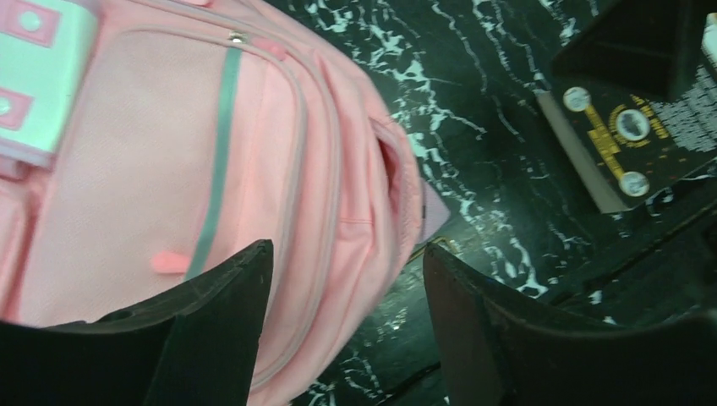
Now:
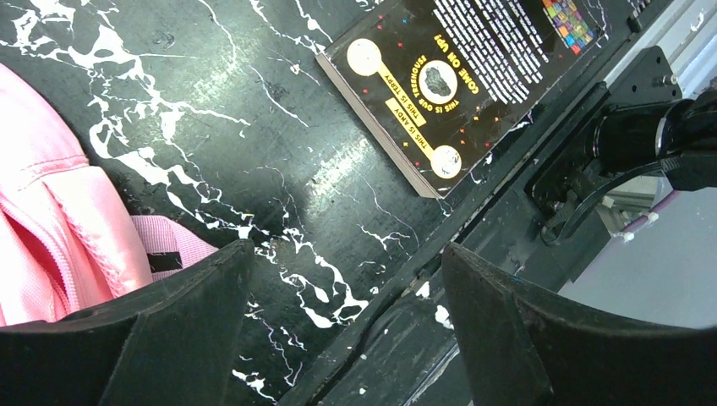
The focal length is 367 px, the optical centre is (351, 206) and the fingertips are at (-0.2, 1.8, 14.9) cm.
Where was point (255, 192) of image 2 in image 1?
[479, 178]
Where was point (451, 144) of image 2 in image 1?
[639, 171]
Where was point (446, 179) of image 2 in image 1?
[633, 197]
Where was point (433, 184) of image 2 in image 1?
[621, 197]
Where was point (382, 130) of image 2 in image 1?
[582, 151]
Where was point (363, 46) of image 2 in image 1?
[578, 91]
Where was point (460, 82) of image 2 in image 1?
[651, 128]
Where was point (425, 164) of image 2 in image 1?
[615, 182]
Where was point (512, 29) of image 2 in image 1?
[701, 96]
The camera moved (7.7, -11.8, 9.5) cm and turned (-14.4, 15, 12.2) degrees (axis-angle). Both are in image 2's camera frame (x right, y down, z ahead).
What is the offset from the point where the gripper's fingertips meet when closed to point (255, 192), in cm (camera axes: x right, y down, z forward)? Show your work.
Same point in image 1: (479, 178)
Lens distortion: small
With the camera's turn undone = (479, 178) rotated by (14.4, -15, -12.2) degrees = (364, 69)
Shift in y = 69 − 192 = -123 px
Pixels from centre = 69 − 206 = -137 px
Depth = (focal length × move down − pixels from centre × move ahead) ÷ shift = (367 × (-11.8) − (-137) × 9.5) ÷ (-123) = (-4330.6 − (-1301.5)) ÷ (-123) = -3029.1 ÷ (-123) = 24.6 cm
Right of the camera = (x − centre x) × depth ÷ focal length = (255 − 351) × 24.6 ÷ 367 = -6.4 cm
Down from the camera = (y − centre y) × depth ÷ focal length = (192 − 206) × 24.6 ÷ 367 = -0.9 cm
From the fingertips = (right, down, depth) − fingertips = (-6.4, -0.9, 24.6) − (-0.2, 1.8, 14.9) = (-6.2, -2.7, 9.7) cm
Between the fingers? no
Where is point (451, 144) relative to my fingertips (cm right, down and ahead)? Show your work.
Same point in image 1: (639, 171)
Lens distortion: small
With the camera's turn undone = (639, 171) rotated by (14.4, -15, -12.2) degrees = (501, 39)
Shift in y = 39 − 144 = -105 px
Pixels from centre = 39 − 206 = -167 px
Depth = (focal length × move down − pixels from centre × move ahead) ÷ shift = (367 × (-11.8) − (-167) × 9.5) ÷ (-105) = (-4330.6 − (-1586.5)) ÷ (-105) = -2744.1 ÷ (-105) = 26.1 cm
Right of the camera = (x − centre x) × depth ÷ focal length = (451 − 351) × 26.1 ÷ 367 = 7.1 cm
Down from the camera = (y − centre y) × depth ÷ focal length = (144 − 206) × 26.1 ÷ 367 = -4.4 cm
From the fingertips = (right, down, depth) − fingertips = (7.1, -4.4, 26.1) − (-0.2, 1.8, 14.9) = (7.3, -6.2, 11.2) cm
Between the fingers? no
